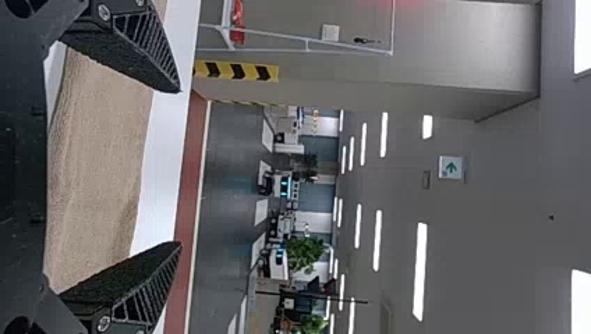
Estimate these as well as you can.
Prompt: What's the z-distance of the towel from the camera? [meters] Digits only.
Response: 0.38

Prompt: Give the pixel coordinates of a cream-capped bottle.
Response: No cream-capped bottle in this image.

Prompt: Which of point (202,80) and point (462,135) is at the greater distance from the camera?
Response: point (462,135)

